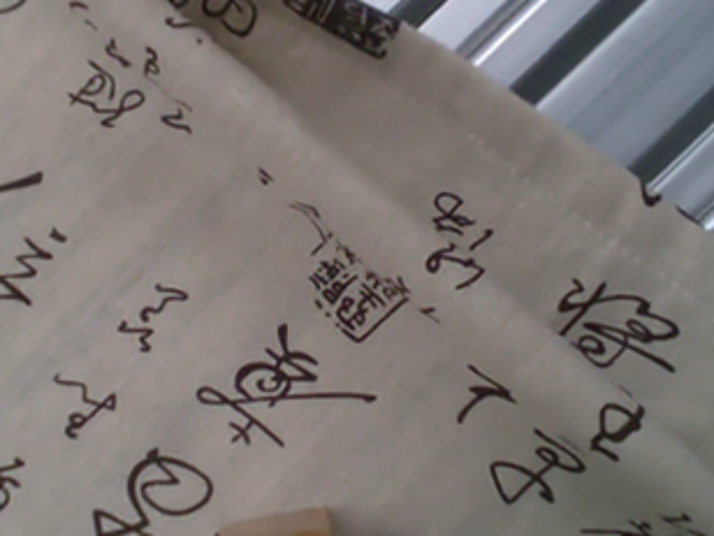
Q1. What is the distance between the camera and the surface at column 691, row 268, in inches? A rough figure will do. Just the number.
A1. 12

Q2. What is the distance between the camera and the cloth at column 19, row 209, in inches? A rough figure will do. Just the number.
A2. 11

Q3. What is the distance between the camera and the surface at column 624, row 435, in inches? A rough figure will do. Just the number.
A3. 10

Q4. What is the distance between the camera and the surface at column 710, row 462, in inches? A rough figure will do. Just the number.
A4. 12

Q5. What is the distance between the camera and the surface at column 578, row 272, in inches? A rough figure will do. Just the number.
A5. 12

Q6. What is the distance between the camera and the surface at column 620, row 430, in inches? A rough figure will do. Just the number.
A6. 10

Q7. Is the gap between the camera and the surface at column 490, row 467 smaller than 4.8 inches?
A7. no

